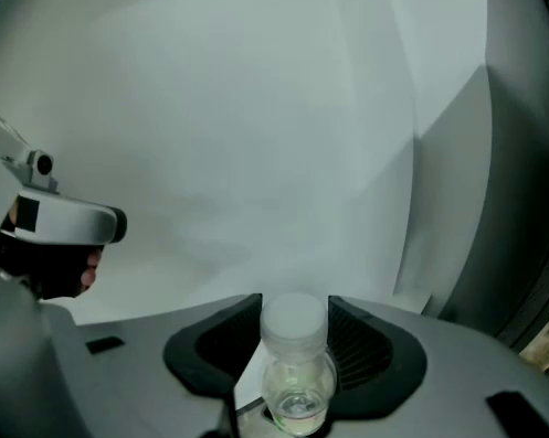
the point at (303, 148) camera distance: 32.0 cm
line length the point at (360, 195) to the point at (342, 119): 21.3 cm
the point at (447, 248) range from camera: 30.5 cm
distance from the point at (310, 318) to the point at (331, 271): 42.5 cm
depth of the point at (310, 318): 8.1 cm
